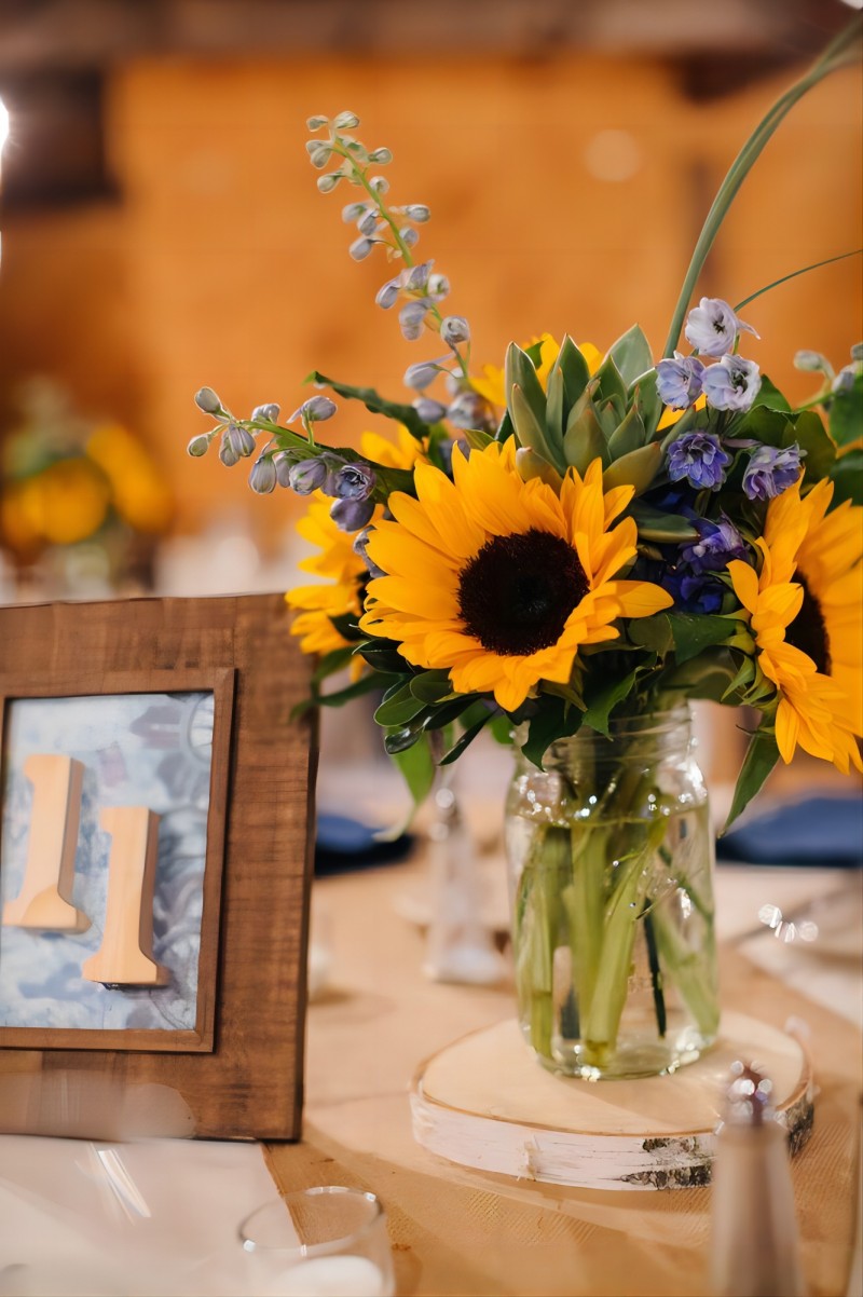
The glass mason jar is approximately 4 inches in width.
At full length, the wood slice coaster measures close to 7 inches.
Measured across, the large sunflower near (503, 573) comes to 5 inches.
